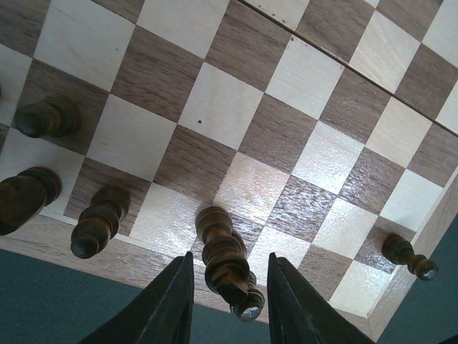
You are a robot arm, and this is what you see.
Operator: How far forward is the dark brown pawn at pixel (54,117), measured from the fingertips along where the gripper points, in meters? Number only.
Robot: 0.024
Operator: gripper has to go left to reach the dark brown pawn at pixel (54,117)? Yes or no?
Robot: yes
